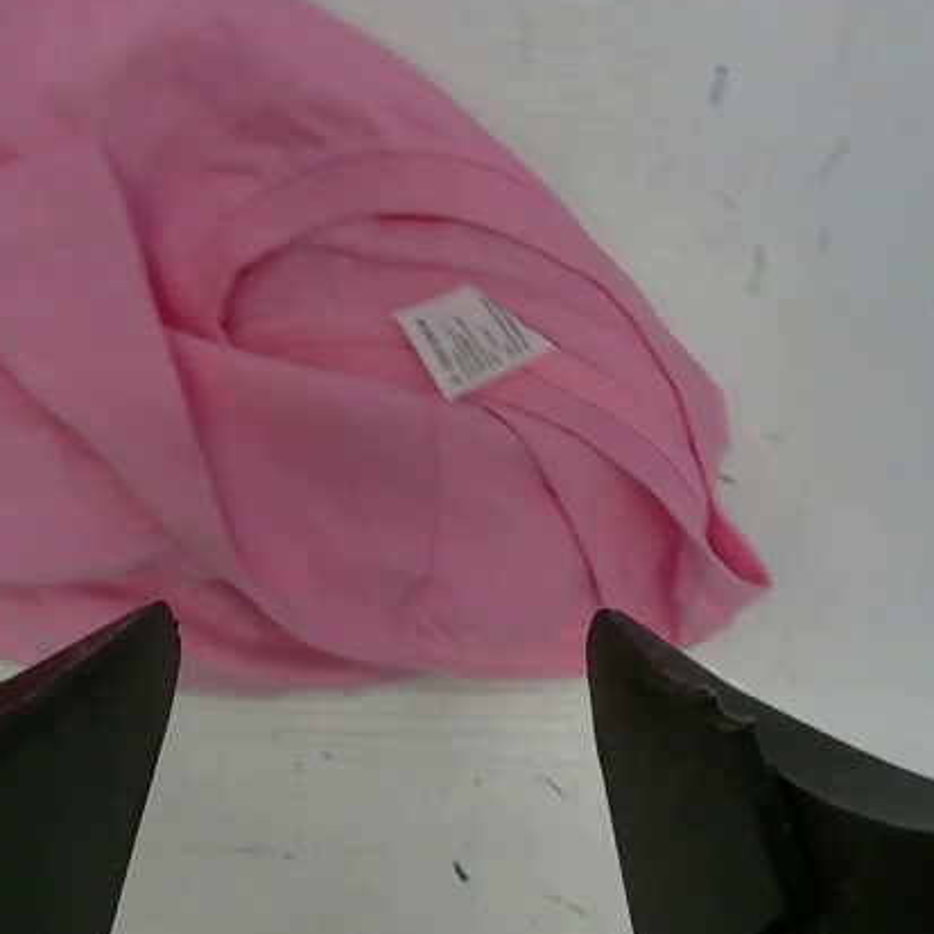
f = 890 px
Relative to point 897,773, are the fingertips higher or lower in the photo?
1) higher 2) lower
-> 1
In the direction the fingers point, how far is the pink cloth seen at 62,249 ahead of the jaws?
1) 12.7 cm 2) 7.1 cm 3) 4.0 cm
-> 1
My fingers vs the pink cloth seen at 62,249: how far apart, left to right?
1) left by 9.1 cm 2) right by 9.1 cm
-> 1
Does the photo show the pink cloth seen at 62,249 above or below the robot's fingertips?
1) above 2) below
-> 1
